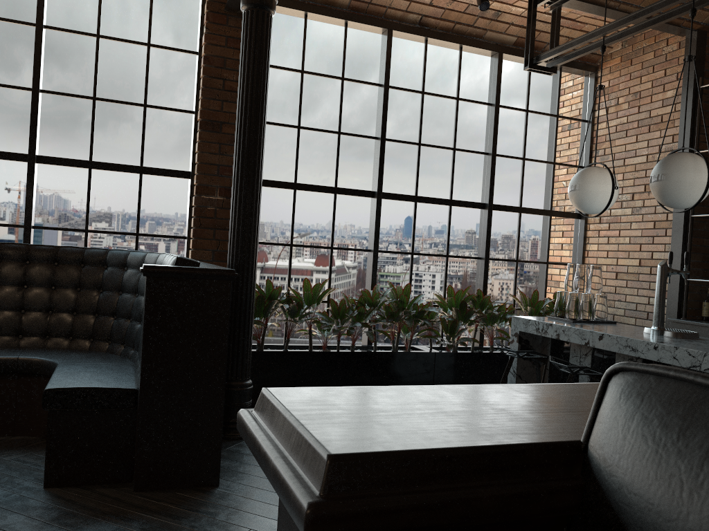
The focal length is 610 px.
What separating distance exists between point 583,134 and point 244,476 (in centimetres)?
523

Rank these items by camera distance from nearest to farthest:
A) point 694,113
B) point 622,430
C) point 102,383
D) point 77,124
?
point 622,430
point 102,383
point 77,124
point 694,113

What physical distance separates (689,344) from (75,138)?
15.1ft

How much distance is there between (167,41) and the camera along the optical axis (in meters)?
5.16

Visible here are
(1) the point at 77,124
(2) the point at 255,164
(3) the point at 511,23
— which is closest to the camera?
(2) the point at 255,164

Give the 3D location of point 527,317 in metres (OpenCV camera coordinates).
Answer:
(1.27, 0.38, 4.52)

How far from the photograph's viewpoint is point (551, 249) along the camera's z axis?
661 cm

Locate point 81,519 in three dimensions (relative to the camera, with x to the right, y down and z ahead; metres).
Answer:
(-1.23, 1.15, 2.76)

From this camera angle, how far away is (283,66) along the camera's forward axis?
5.51 metres

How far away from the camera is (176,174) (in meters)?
5.20

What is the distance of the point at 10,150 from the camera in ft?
15.7

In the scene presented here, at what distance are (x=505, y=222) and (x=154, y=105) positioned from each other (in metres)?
3.60

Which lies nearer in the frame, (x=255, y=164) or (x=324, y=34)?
(x=255, y=164)

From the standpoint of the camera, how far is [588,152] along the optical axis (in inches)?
262

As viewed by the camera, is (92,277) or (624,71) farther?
(624,71)

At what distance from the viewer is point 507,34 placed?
613 cm

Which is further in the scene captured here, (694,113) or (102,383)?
(694,113)

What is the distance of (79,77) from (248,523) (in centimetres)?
382

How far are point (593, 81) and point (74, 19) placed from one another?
514cm

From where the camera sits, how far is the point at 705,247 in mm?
5633

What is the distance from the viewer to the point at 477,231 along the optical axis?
6280 mm

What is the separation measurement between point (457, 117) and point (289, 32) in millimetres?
1837

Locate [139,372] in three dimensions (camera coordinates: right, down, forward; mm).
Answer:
(-1201, 598, 3431)
